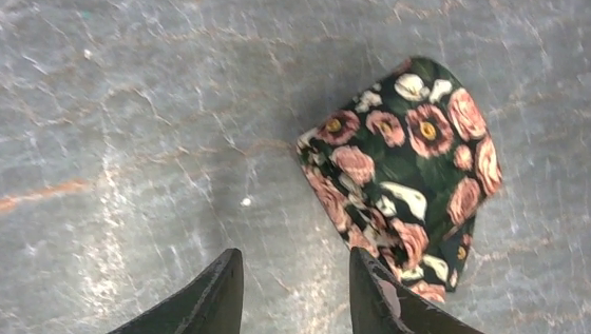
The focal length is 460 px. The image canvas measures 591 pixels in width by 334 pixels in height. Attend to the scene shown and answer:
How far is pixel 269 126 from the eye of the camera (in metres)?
0.25

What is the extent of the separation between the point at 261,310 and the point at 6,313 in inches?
4.95

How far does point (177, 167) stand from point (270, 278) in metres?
0.08

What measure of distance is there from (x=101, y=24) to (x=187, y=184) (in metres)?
0.09

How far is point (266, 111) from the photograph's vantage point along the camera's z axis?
0.806 feet

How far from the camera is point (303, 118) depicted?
0.25 metres

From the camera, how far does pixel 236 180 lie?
242 mm

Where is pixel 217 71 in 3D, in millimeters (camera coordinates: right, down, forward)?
(-40, -49, 240)

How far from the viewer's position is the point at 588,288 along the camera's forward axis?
0.29 meters

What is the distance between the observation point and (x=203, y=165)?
0.782ft

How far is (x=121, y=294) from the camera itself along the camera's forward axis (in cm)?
22.9

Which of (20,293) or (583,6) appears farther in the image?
(583,6)

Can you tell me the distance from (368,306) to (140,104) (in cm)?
17.3

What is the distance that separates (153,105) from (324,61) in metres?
0.09

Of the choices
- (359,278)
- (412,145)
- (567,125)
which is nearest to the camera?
(359,278)

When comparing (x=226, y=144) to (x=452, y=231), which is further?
(x=226, y=144)

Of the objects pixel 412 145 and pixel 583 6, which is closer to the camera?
pixel 412 145

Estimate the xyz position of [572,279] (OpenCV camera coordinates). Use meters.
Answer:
(0.181, 0.074, 0.289)

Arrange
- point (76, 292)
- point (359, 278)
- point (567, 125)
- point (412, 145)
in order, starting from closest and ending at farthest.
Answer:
point (359, 278), point (412, 145), point (76, 292), point (567, 125)

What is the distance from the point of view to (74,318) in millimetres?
224

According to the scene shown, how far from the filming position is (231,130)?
0.24 m

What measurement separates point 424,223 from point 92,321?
17.1cm

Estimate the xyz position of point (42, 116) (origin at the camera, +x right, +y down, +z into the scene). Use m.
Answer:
(-0.122, -0.024, 0.222)
